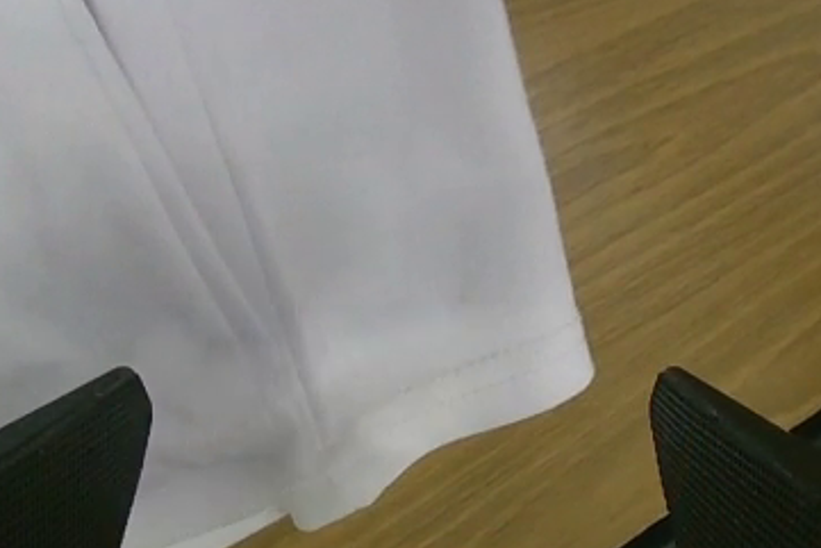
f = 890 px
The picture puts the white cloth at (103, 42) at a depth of seven inches.
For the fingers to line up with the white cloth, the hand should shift two inches left.
